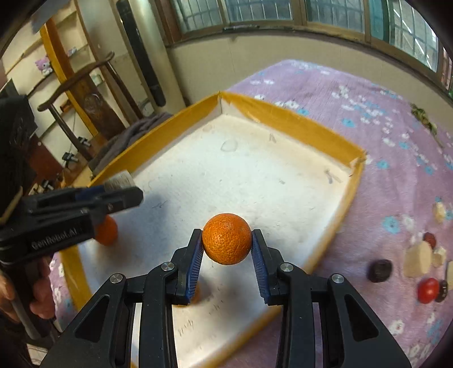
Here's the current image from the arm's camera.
* **the orange at (227, 234) width:** 1.2 in
* **the orange at (227, 234) depth (from camera):** 4.0 in
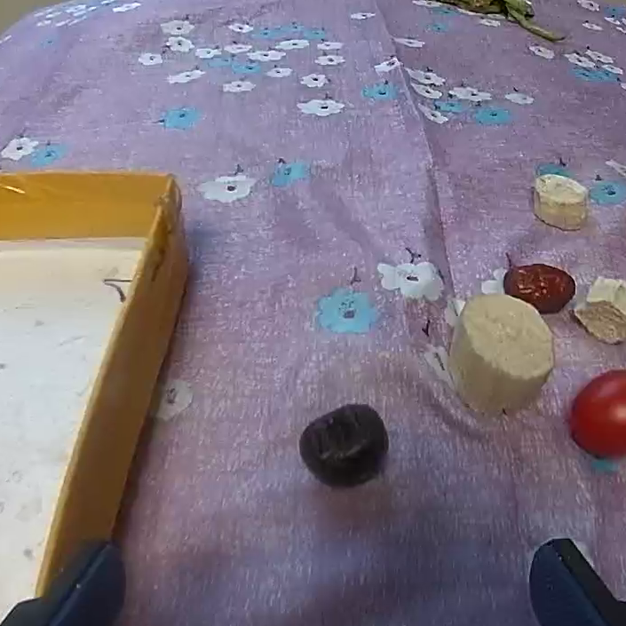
* **the dark round fruit at (345, 443) width:** 1.0 in
* **the dark round fruit at (345, 443) depth (from camera):** 6.1 in
